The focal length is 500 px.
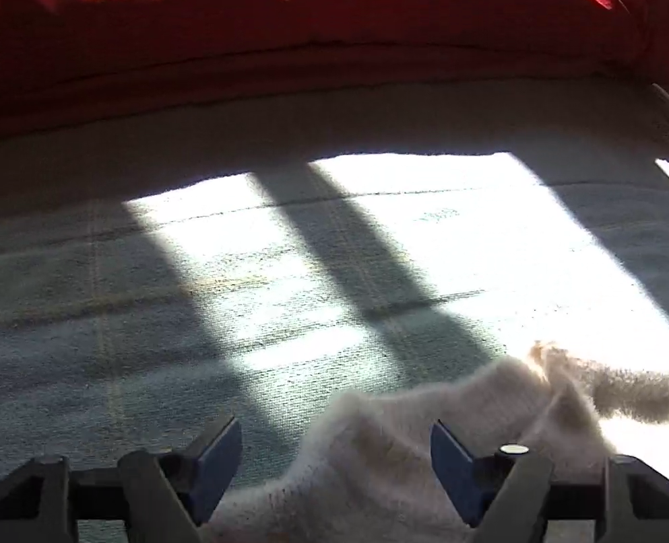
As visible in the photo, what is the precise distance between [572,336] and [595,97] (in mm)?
461

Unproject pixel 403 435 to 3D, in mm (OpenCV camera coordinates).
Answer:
(31, 73, 213)

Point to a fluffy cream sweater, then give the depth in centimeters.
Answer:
[397, 459], 20.7 centimeters

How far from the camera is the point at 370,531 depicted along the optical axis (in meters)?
0.190

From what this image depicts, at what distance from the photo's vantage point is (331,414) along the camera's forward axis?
24.2 centimetres

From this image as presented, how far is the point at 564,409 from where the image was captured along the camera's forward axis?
0.240 meters

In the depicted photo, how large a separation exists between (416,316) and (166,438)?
6.19 inches

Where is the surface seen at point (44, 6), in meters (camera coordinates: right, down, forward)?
(-0.243, -0.230, 0.330)

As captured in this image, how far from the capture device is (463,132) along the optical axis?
445mm

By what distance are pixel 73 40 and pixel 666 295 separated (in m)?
0.530

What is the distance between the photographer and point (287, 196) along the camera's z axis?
0.348 meters

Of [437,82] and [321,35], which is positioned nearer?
[321,35]

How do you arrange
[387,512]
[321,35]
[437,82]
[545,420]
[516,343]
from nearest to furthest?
[387,512] < [545,420] < [516,343] < [321,35] < [437,82]

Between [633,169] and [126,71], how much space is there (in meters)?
0.519

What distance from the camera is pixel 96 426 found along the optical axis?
0.218m

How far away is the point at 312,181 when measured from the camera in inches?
14.32

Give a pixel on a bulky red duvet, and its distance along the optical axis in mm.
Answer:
[242,2], 392 mm

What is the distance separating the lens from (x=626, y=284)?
0.338 metres

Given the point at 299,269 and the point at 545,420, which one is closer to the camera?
the point at 545,420

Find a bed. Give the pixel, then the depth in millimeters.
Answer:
(87,325), 257 millimeters
